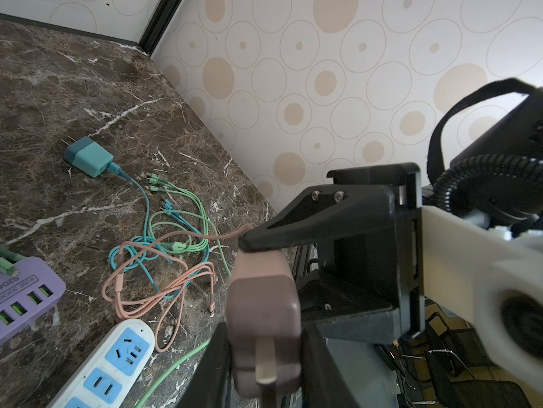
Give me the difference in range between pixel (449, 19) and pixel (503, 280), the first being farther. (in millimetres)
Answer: 436 mm.
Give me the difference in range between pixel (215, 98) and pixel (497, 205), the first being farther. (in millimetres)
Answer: 555 mm.
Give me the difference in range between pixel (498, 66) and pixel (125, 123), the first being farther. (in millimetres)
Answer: 90 mm.
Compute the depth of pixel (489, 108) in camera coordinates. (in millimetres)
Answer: 563 mm.
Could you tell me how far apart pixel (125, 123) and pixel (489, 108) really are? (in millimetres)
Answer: 823 mm.
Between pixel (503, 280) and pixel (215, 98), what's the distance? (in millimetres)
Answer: 752 mm.
